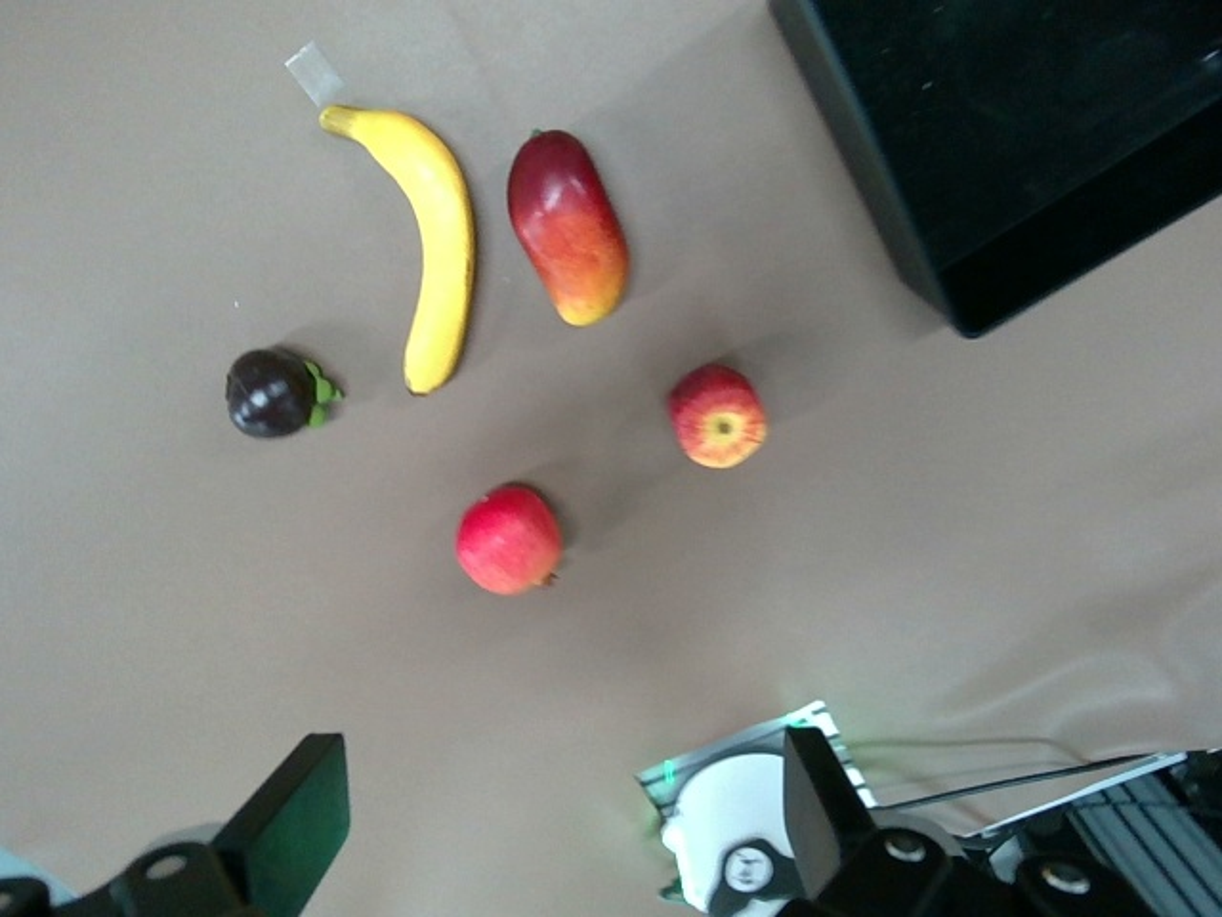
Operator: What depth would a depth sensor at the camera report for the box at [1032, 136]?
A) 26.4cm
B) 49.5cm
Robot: B)
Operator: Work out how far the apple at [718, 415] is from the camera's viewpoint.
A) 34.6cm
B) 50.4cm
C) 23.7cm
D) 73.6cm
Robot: B)
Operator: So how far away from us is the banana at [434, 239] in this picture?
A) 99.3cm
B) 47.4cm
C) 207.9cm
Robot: B)
